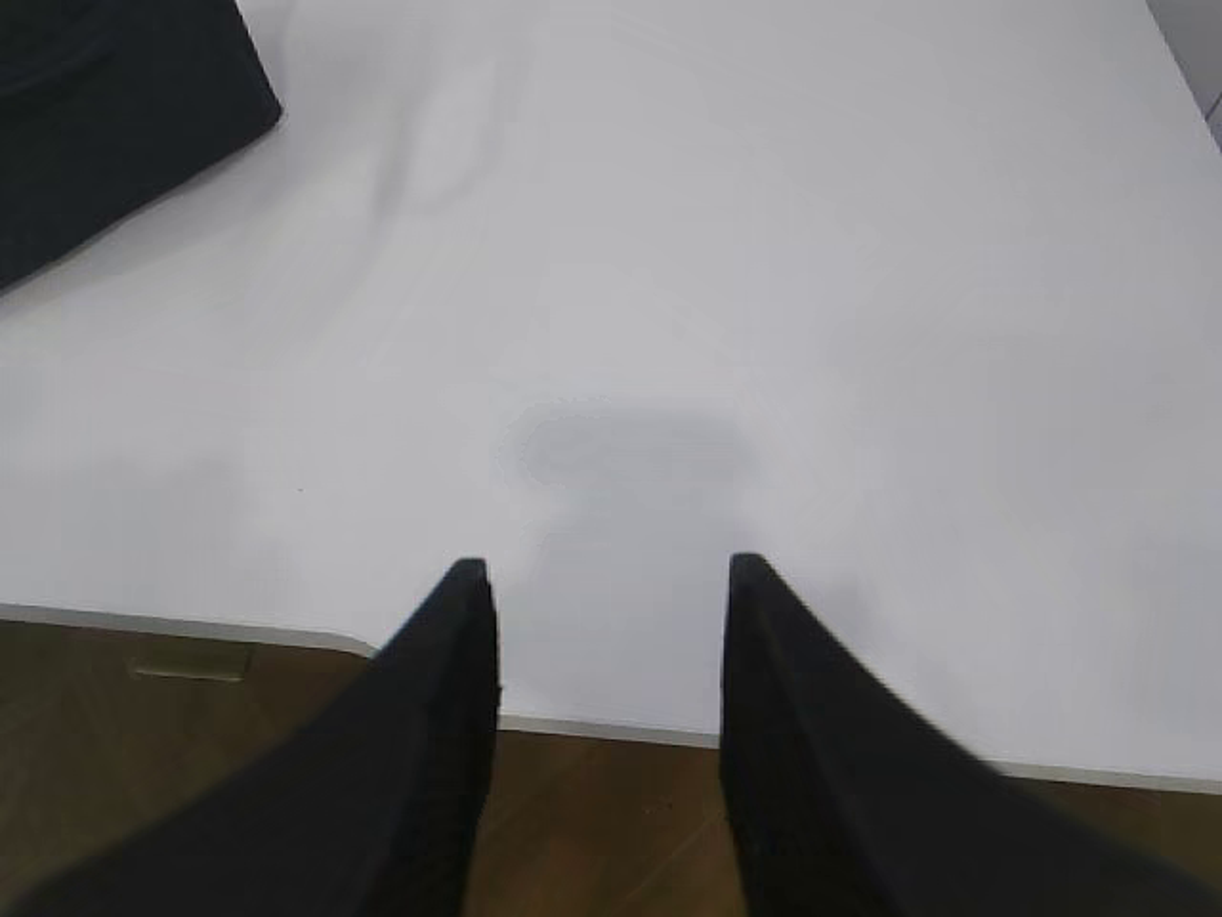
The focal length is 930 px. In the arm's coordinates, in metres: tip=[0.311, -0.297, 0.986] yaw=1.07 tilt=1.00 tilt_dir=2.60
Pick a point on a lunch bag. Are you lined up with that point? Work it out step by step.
Lunch bag: pixel (115, 106)
Going straight down, the gripper lands at: (554, 874)
Error right in the image: about -0.202 m
Error up in the image: about 0.309 m
Image right, in the arm's axes = (cos(yaw), sin(yaw)) = (cos(1.07), sin(1.07)) = (0.480, 0.877)
Image up, in the arm's axes = (-sin(yaw), cos(yaw)) = (-0.877, 0.480)
Move = error right * image right + error up * image up = -0.202 * (0.480, 0.877) + 0.309 * (-0.877, 0.480) = (-0.368, -0.029) m
New position = tip + move = (0.311, -0.297) + (-0.368, -0.029) = (-0.057, -0.326) m
Distance to move = sqrt((-0.368)^2 + (-0.029)^2) = 0.369 m
Lined up (within 0.02 m)? 0.369 >= 0.02, so no
